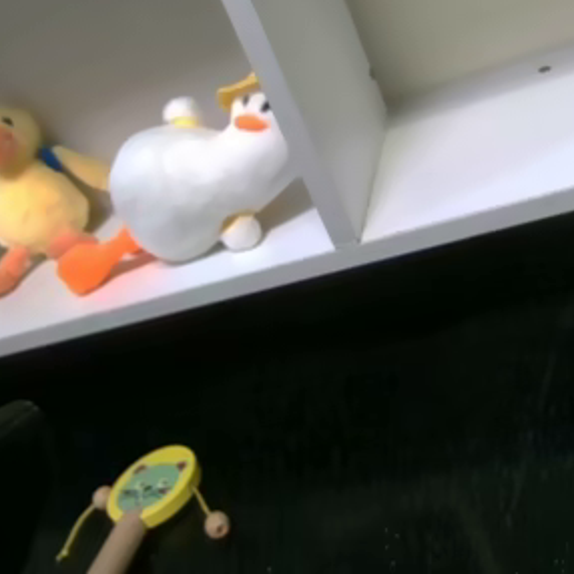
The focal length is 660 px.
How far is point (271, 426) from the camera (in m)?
0.367
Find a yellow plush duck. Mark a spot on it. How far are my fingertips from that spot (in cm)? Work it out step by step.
Where the fingertips would meet: at (365, 421), depth ≈ 9.9 cm
Yellow plush duck: at (27, 195), depth ≈ 44.6 cm
Ahead = object depth - fingertip depth = 44.6 - 9.9 = 34.7 cm
Right of the fingertips ≈ -23.0 cm
Down from the fingertips ≈ -4.6 cm
Straight-line distance = sqrt(ahead^2 + right^2 + down^2) = sqrt(34.7^2 + (-23.0)^2 + (-4.6)^2) = 41.9 cm
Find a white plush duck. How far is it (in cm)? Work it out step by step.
Position in the image: (195, 175)
Edge pixels: (147, 132), (188, 258)
Span in pixels = sqrt((188 - 147)^2 + (258 - 132)^2) = 133 px
True span ≈ 7.2 cm
Depth = focal length * true span / span in pixels = 660 * 7.2 / 133 = 35.7 cm
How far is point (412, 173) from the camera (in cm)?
36.7
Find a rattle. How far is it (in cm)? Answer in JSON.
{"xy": [155, 486], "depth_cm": 34.1}
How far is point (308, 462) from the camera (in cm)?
33.3
